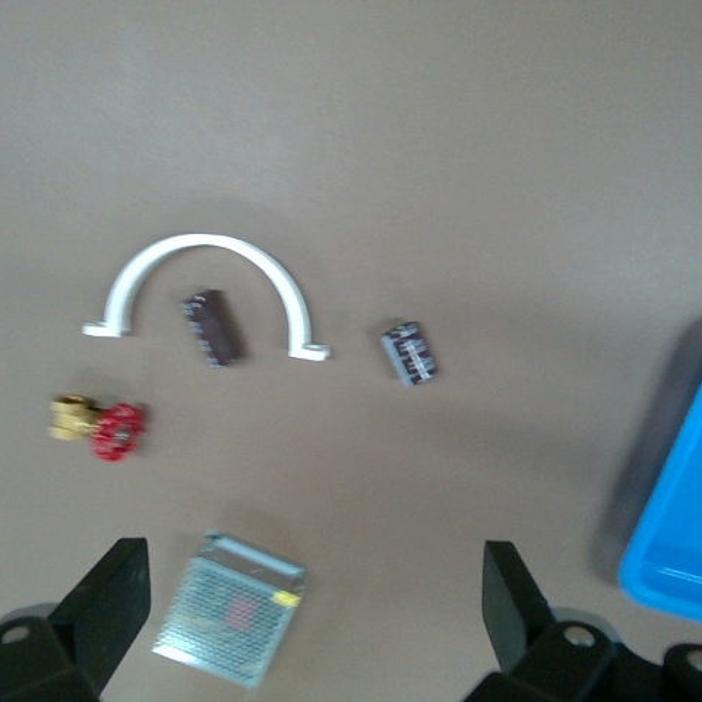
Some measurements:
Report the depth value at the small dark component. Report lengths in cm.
46.0

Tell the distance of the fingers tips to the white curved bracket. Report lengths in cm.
34.1

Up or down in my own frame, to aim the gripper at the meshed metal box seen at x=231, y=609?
down

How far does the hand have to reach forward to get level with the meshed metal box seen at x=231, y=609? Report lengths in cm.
32.9

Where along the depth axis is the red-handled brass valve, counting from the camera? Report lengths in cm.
46.4

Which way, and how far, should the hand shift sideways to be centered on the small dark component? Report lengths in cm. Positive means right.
-10.3

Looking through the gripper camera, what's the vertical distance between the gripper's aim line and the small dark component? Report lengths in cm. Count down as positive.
-6.1

